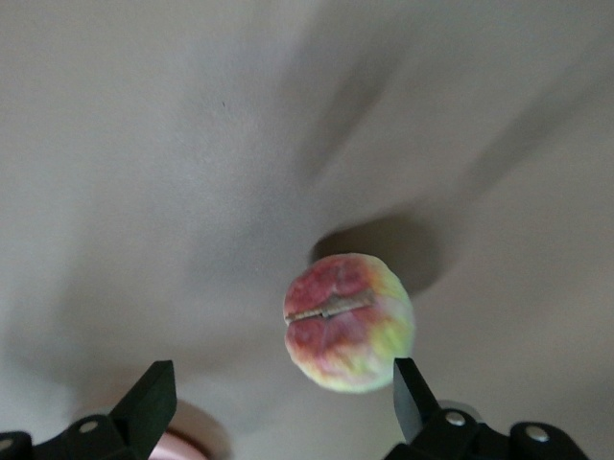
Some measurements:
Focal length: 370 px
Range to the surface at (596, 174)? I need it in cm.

19.0 cm or so.

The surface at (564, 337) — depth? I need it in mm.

About 262 mm from the camera.

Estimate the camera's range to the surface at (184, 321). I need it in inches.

11.4 in from the camera.

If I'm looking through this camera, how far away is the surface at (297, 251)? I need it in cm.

Roughly 24.0 cm.

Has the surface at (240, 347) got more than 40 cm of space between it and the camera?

No

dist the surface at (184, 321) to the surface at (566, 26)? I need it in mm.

Roughly 292 mm in a straight line.

